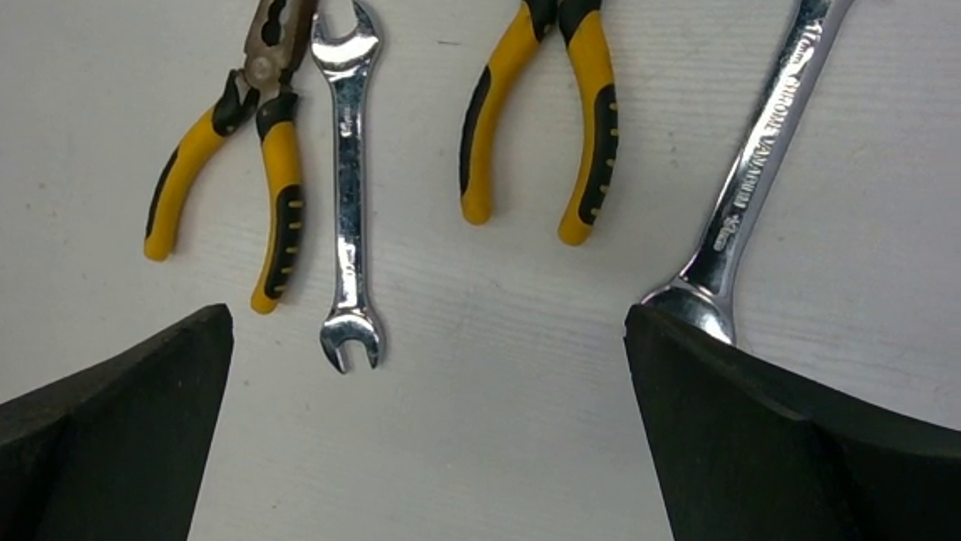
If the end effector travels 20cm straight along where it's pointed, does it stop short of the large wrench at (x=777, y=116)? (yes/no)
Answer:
No.
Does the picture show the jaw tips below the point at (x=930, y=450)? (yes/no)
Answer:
No.
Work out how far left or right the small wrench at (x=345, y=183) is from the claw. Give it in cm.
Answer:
Best guess: 3cm to the left.
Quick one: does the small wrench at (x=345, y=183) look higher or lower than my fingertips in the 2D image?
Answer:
The small wrench at (x=345, y=183) is higher in the 2D image.
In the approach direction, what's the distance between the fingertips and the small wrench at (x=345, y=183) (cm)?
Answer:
Around 12cm to go.
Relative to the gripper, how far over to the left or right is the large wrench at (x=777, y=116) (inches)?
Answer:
From here, 5in to the right.
